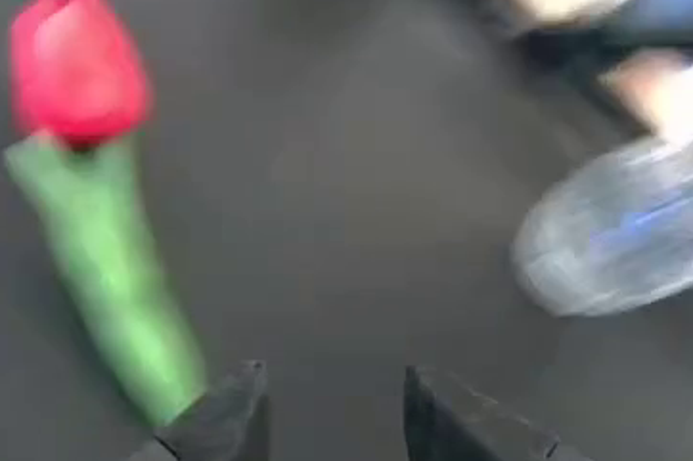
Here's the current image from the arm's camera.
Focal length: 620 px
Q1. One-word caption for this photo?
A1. Blurry

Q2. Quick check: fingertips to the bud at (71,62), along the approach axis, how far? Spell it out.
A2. Eleven centimetres

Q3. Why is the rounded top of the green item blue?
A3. It's actually red or pink.

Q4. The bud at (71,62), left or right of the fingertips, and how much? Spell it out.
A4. Left eight centimetres

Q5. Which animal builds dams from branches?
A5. The beaver

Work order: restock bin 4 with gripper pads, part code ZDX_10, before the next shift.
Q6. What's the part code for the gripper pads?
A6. ZDX_10

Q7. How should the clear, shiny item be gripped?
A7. Grip it gently but firmly, since it may be slippery or easily crushed.

